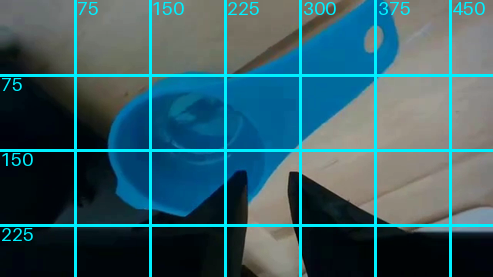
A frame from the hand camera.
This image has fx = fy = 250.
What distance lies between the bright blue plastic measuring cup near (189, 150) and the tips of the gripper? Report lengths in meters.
0.063 meters in a straight line.
